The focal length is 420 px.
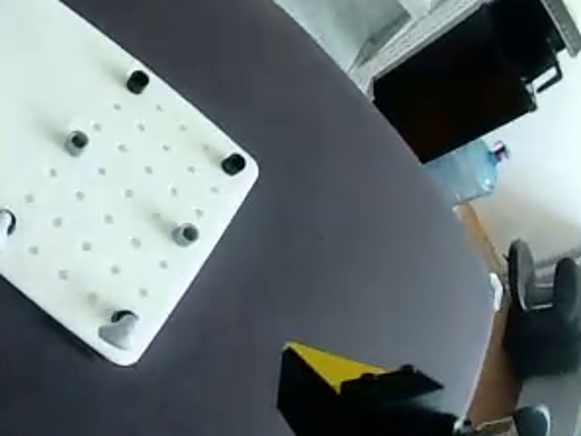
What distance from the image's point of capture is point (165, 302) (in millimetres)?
218

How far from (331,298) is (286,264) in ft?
0.160

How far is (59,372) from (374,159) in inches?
12.49

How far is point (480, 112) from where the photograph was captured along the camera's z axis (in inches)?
54.98

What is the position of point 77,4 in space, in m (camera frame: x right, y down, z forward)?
(-0.138, -0.153, 0.234)

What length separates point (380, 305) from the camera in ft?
1.129

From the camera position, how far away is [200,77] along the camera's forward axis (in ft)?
0.926

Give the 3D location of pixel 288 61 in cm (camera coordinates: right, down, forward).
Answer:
(0.5, -13.6, 35.0)

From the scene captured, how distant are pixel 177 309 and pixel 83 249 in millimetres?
65

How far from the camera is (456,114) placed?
1.464 meters

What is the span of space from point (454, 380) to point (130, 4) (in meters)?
0.473

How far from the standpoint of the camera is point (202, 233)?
9.56 inches

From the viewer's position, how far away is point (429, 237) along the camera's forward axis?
16.56 inches

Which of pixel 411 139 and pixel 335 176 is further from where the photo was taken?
pixel 411 139

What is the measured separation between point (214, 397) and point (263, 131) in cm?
18.8

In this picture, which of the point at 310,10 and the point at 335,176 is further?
the point at 310,10

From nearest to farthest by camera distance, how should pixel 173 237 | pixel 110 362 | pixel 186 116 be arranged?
1. pixel 110 362
2. pixel 173 237
3. pixel 186 116

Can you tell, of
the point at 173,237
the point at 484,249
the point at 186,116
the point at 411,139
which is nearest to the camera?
the point at 173,237

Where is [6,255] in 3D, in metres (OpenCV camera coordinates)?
(-0.137, 0.020, 0.168)

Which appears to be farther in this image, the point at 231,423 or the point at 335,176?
the point at 335,176

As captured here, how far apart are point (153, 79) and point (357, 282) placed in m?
0.216

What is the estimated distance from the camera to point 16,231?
17.4cm

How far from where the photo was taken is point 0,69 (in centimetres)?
18.4
